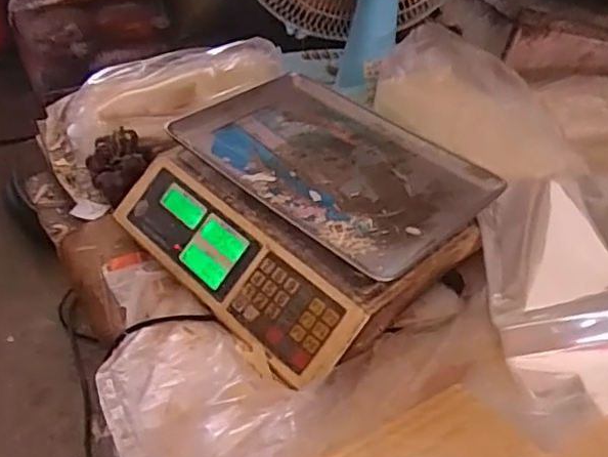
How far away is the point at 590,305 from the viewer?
65.3 centimetres

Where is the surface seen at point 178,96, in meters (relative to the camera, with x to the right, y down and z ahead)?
(-0.175, -0.183, 0.850)

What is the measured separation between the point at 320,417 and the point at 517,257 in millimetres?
307

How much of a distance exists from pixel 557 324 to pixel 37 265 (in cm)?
105.8

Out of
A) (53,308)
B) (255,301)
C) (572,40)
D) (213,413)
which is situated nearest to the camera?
(213,413)

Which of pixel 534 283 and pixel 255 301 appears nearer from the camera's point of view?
pixel 255 301

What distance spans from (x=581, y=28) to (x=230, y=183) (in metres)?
0.603

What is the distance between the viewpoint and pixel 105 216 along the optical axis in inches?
30.85

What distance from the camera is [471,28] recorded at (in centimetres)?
106.8

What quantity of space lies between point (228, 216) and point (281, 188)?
66 mm

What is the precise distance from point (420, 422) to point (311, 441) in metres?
0.098

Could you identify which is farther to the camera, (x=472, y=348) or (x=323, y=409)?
(x=472, y=348)

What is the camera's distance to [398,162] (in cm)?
72.9

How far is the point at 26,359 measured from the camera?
1.171 metres

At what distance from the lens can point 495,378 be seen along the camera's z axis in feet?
2.043

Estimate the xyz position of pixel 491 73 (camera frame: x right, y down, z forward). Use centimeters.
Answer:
(24.7, -20.5, 82.8)

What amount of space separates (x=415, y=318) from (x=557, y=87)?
17.16 inches

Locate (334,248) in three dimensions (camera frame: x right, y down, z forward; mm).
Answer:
(29, 19, 613)

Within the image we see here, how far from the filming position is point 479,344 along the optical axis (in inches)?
26.05

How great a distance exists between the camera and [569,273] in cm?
69.8

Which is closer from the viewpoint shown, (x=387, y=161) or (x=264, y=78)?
(x=387, y=161)

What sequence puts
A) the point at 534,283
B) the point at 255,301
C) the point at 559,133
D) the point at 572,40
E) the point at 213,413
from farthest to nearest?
the point at 572,40 → the point at 559,133 → the point at 534,283 → the point at 255,301 → the point at 213,413

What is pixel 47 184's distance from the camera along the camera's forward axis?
2.965ft
